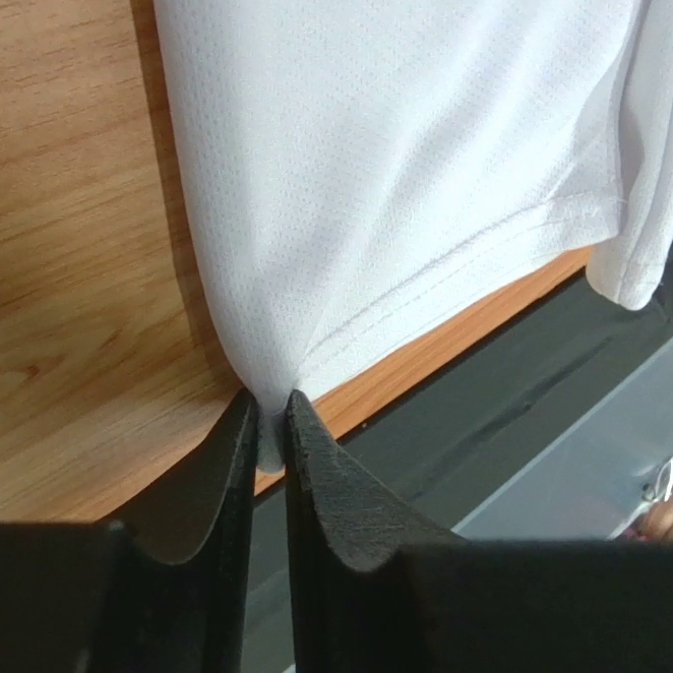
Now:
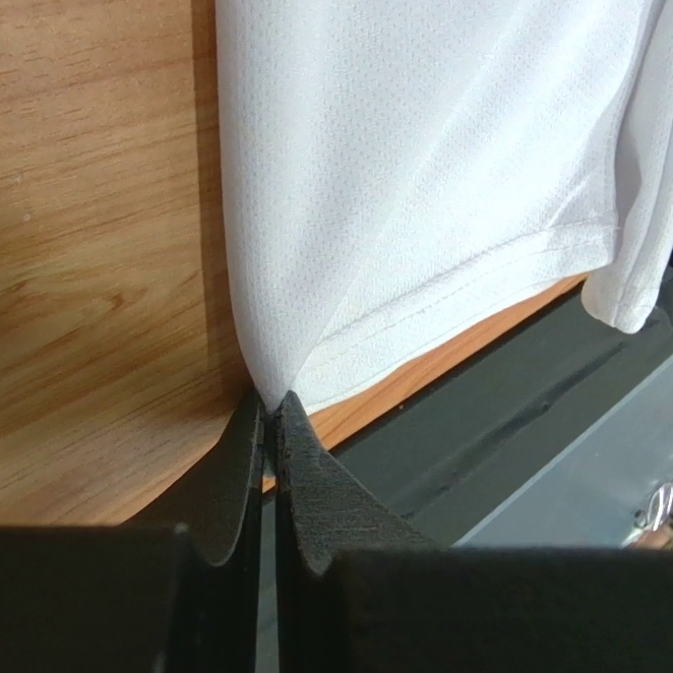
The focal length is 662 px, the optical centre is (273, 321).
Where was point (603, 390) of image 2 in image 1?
[598, 377]
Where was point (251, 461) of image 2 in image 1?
on the gripper
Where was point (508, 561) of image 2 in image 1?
on the gripper
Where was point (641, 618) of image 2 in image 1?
on the gripper
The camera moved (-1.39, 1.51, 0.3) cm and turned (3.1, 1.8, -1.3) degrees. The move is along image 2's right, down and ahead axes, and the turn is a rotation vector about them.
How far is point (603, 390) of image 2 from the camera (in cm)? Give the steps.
In image 1: (598, 377)
Lens distortion: small
Without the rotation = (598, 377) rotated by (-3.1, -1.8, 1.3) degrees = (573, 419)
Parallax in x = 573 − 603 = -30 px
Pixels from centre = 573 − 273 = 300 px
Depth = (focal length × move right − pixels from centre × move ahead) ÷ parallax = (662 × (-1.39) − 300 × 0.3) ÷ (-30) = (-920.18 − 90) ÷ (-30) = -1010.18 ÷ (-30) = 33.7 cm
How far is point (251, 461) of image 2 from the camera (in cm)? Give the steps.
In image 1: it moves with the camera, so can't triangulate
Depth by eye ≈ 10.1 cm
